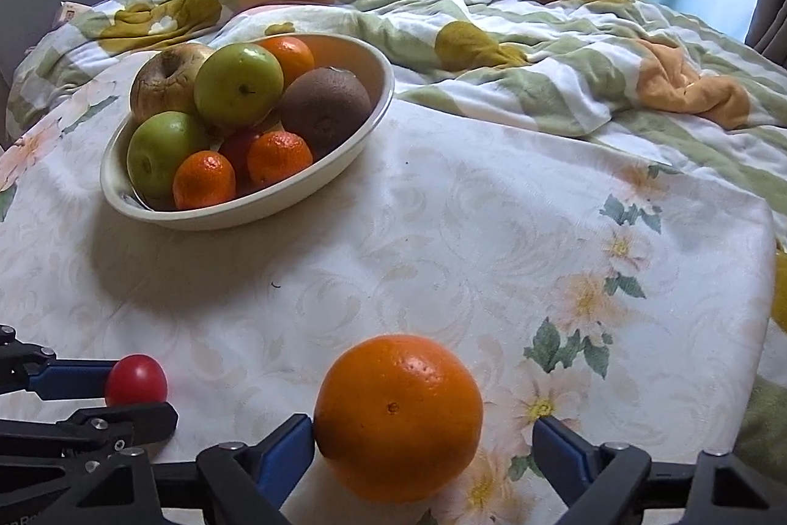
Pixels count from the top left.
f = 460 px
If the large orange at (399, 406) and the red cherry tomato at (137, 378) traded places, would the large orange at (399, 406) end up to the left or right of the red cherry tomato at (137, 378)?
left
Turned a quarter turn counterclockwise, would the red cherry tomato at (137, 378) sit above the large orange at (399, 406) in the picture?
no
